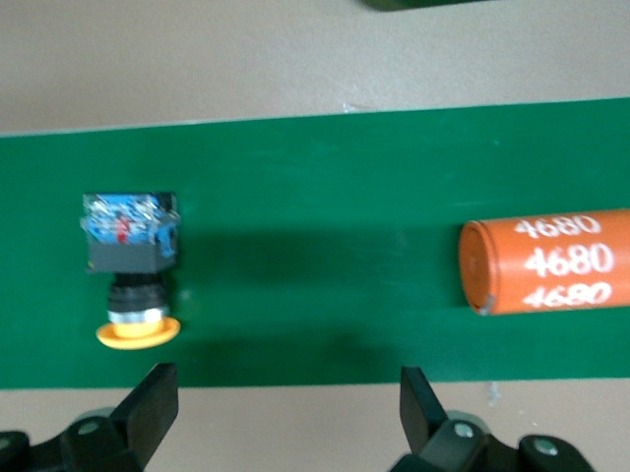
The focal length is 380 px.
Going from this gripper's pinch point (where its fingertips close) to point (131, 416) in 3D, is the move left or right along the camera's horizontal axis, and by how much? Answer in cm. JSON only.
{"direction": "left", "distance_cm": 4.5}

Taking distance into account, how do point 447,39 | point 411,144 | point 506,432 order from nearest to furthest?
1. point 411,144
2. point 447,39
3. point 506,432

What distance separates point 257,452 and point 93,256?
0.706 ft

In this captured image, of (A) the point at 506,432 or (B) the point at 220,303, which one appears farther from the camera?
(A) the point at 506,432

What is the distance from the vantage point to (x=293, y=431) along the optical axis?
0.996 feet

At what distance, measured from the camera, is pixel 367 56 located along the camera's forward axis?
0.825 feet

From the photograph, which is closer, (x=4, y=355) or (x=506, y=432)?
(x=4, y=355)

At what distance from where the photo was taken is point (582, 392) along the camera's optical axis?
0.285 meters

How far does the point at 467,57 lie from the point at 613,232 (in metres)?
0.145

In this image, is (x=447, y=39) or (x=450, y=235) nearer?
(x=450, y=235)

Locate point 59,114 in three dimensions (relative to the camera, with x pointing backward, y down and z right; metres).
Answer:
(-0.270, -0.088, -0.185)

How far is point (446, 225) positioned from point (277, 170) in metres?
0.092

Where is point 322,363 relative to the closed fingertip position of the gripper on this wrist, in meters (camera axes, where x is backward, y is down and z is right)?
(-0.048, 0.010, 0.014)

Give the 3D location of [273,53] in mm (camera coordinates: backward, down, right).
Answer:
(-255, -124, -30)

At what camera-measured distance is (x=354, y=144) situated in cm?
19.3

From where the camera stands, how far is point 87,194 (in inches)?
7.98

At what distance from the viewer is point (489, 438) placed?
0.339ft

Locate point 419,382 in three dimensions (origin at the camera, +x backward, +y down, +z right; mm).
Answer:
(-132, 50, 36)

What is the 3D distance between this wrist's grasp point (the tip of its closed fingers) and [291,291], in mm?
53

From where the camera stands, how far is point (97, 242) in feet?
0.615

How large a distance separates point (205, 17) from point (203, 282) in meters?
0.179

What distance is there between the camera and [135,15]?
0.255 metres

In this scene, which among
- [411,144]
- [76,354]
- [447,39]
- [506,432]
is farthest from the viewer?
[506,432]

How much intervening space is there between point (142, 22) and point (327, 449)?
0.346m

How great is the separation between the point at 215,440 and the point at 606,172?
12.82 inches

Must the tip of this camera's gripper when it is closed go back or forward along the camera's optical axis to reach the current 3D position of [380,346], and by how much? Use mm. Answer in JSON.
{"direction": "forward", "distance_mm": 45}

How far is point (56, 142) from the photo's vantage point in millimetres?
200
